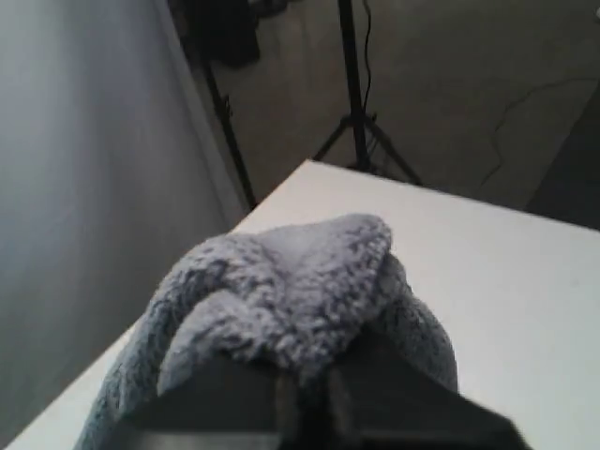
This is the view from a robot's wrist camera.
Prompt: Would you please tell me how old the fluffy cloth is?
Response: I'm sorry, but I can't tell the cloth's age from a photo.

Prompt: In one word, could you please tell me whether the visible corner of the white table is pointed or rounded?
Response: Pointed

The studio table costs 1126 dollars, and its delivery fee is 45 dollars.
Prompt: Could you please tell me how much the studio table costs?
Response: The studio table costs 1126 dollars.

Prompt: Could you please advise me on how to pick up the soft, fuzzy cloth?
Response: Pinch a raised fold of the cloth gently and lift it slowly so that it doesn't slip.

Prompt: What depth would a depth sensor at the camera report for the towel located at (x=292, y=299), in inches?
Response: 3 inches or so.

